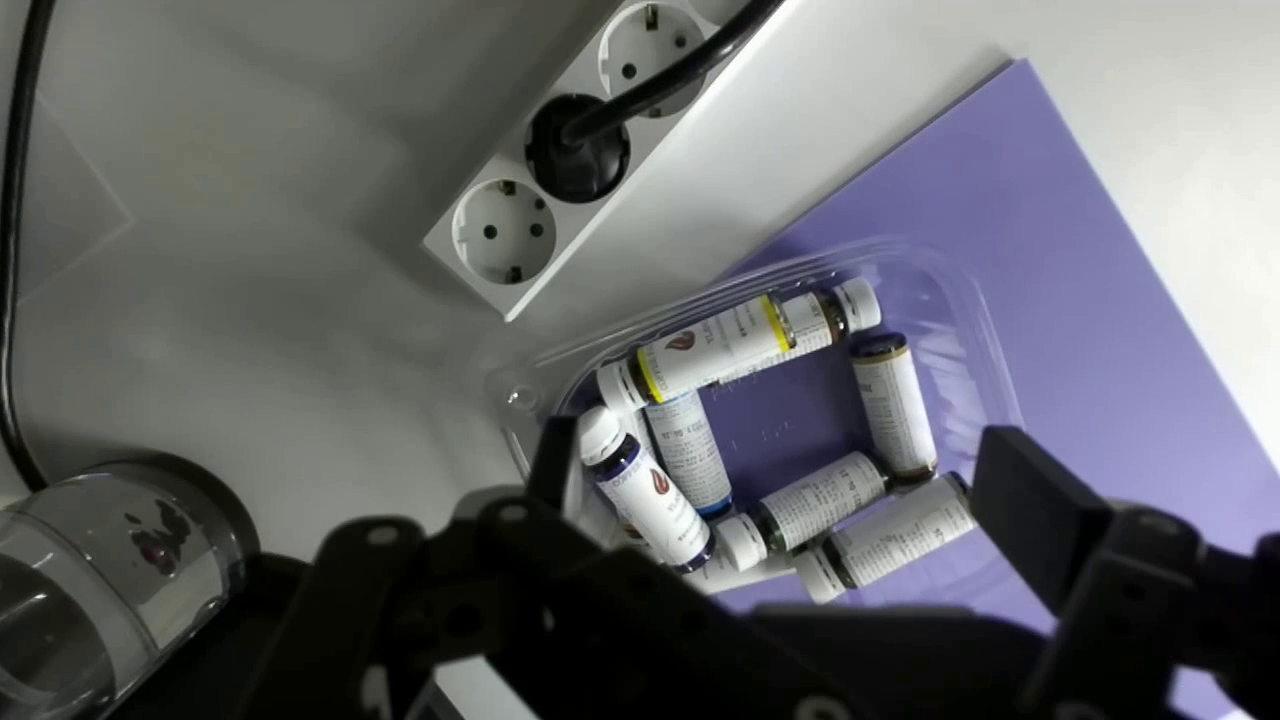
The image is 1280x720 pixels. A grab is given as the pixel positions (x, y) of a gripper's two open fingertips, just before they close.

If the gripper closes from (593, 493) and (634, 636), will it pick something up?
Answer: No

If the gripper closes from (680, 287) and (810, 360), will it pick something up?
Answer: No

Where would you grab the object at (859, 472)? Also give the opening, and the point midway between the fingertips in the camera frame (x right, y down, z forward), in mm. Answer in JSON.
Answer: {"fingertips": [[756, 453], [790, 599]], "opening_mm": 71, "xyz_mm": [58, 73, 328]}

